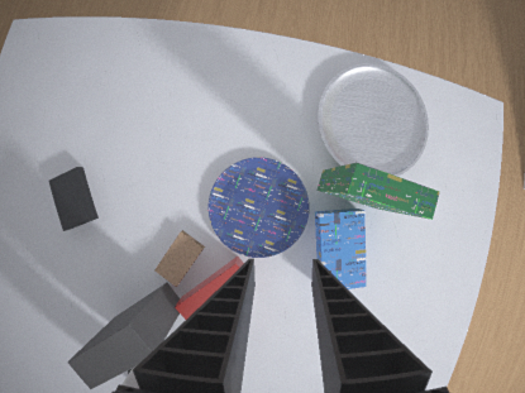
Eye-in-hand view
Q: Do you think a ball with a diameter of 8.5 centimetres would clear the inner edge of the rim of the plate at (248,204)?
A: Yes.
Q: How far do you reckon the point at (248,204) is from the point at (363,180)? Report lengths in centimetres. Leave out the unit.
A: 22.1
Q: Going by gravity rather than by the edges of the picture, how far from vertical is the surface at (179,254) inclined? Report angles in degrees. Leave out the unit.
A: 90
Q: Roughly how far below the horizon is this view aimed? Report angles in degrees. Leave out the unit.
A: 88
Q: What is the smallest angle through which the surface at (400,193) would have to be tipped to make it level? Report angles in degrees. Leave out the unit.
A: 0
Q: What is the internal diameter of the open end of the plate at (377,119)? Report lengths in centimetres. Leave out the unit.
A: 19.4
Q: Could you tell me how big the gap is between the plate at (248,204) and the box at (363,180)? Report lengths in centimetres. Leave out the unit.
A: 1.8
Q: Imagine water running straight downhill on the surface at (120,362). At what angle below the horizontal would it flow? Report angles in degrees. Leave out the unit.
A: 0
